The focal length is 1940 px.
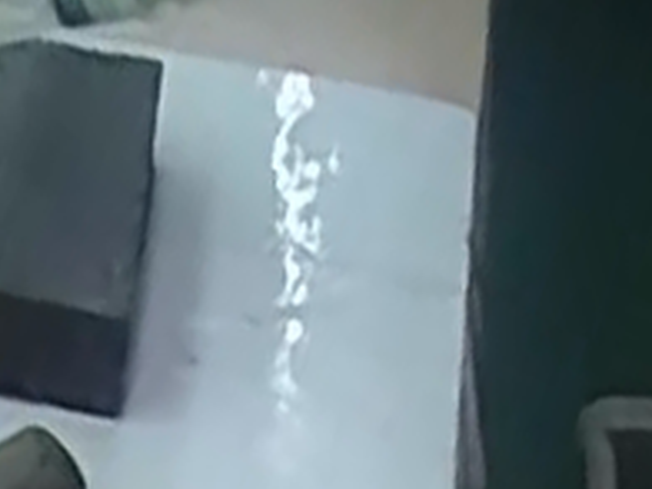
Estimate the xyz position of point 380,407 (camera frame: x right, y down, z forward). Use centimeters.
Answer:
(1.2, 3.7, 44.3)

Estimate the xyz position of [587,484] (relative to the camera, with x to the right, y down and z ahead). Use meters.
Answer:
(0.177, 0.163, 1.340)

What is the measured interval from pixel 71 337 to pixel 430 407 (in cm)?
8.4

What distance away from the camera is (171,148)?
492 millimetres

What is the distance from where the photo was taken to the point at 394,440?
443mm

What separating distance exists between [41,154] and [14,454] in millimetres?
101

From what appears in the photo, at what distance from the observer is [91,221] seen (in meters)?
0.444

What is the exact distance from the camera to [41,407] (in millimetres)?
433

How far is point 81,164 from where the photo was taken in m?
0.464

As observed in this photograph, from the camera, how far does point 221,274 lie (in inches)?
18.57

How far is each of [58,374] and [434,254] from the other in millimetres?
111

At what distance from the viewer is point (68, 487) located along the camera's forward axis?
38.7cm

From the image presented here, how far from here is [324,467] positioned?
0.446 meters

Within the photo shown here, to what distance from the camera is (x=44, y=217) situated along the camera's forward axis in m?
0.442

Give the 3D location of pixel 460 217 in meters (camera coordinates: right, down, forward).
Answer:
(0.034, -0.007, 0.498)
